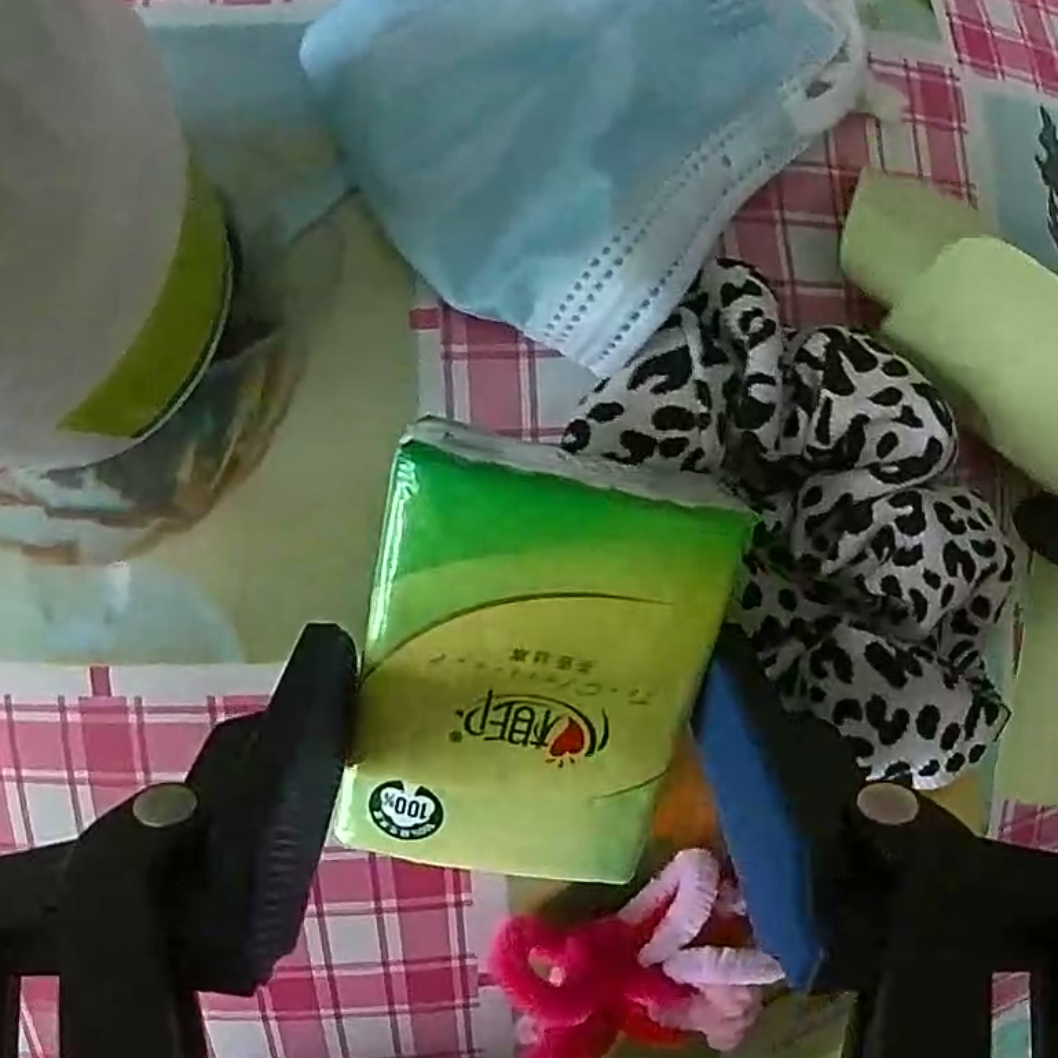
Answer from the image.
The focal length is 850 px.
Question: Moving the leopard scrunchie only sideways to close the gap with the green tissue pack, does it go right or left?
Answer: Left

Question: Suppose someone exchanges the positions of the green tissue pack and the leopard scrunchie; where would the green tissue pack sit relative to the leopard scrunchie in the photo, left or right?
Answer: Right

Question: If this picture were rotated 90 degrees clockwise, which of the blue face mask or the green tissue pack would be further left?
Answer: The green tissue pack

